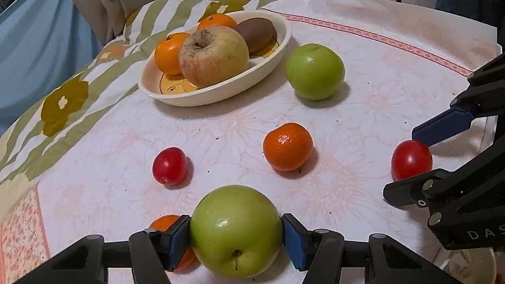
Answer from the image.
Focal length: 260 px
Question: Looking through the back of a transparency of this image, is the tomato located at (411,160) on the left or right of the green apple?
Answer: left

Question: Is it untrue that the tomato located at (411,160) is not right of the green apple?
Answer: yes

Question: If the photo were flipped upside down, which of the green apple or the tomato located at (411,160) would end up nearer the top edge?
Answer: the green apple

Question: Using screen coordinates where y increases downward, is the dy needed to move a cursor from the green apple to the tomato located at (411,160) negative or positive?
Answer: negative

